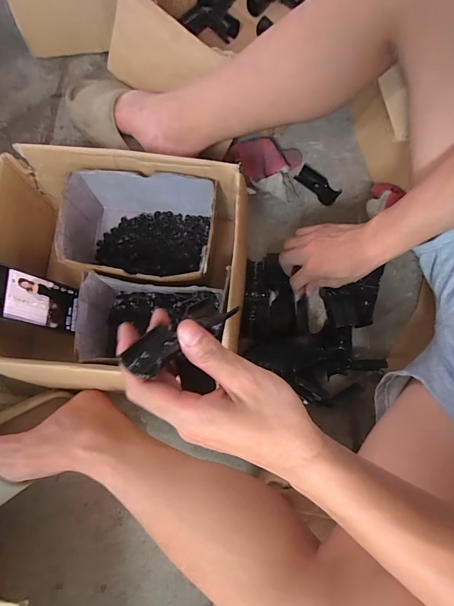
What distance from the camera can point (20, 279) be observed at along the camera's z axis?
1.586ft

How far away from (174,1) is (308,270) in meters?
0.573

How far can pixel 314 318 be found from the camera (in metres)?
0.570

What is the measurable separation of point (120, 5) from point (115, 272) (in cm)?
42.5

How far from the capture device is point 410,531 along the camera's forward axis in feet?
0.712

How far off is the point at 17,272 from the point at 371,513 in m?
0.493

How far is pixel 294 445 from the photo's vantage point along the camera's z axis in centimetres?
22.2

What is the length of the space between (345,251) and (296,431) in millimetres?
297

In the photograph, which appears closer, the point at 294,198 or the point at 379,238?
the point at 379,238

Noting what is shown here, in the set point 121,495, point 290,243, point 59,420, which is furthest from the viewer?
point 290,243

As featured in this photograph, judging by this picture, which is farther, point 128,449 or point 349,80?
point 349,80

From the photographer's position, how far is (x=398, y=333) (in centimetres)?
56.4

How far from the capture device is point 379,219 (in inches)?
17.54

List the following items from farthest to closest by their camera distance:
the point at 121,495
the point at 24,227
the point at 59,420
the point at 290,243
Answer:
1. the point at 24,227
2. the point at 290,243
3. the point at 59,420
4. the point at 121,495

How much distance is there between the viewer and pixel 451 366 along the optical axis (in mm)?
421

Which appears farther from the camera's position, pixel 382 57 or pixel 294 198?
pixel 294 198

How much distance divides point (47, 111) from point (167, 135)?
0.299m

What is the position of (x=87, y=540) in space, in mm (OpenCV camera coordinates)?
(-202, 346, 476)

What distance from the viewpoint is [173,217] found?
1.980 feet

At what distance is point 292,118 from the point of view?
514mm

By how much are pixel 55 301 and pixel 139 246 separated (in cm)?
15.2

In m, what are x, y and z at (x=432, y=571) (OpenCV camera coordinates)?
(0.140, 0.182, 0.215)

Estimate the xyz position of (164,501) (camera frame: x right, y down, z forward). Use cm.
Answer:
(-6.6, 21.3, 35.3)
